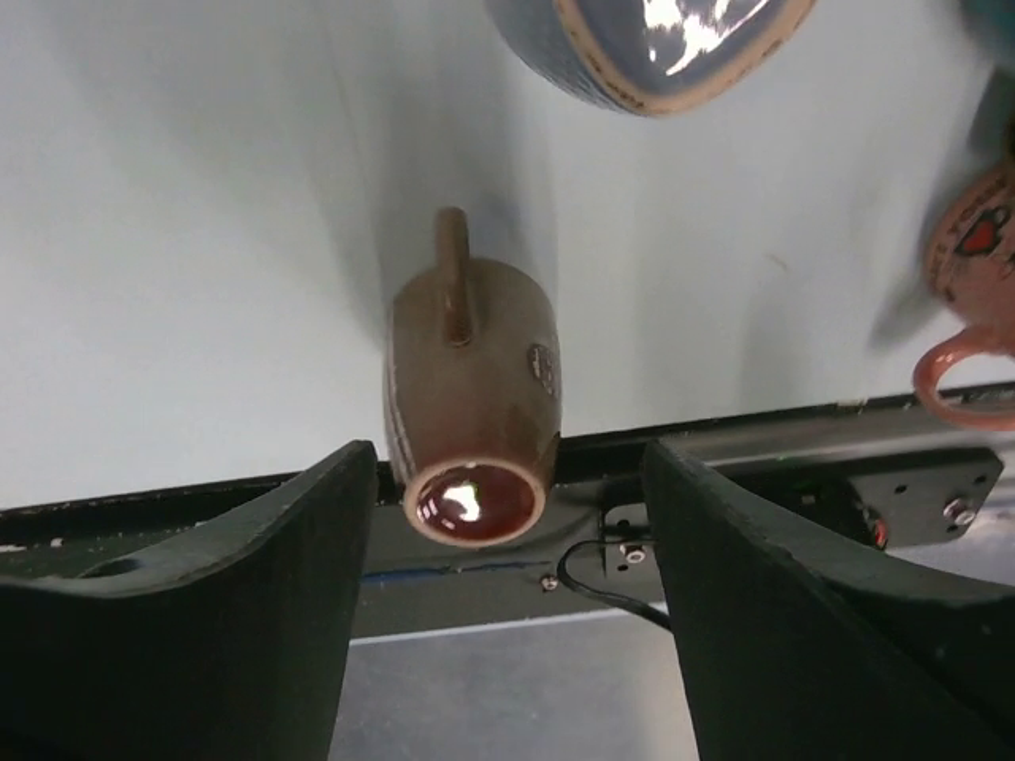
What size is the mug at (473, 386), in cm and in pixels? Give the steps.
True size ≈ 9.6 cm
Opposite edges: (473, 259), (473, 546)
Apparent size = 546 - 259 = 287 px
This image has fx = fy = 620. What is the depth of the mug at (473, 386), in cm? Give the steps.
Distance from the camera = focal length * true size / apparent size = 620 * 9.6 / 287 = 20.7 cm
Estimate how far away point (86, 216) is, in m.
0.204
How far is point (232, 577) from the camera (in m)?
0.074
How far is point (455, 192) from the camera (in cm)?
20.7
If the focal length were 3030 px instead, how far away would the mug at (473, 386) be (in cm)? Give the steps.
Distance from the camera = focal length * true size / apparent size = 3030 * 9.6 / 287 = 101.4 cm
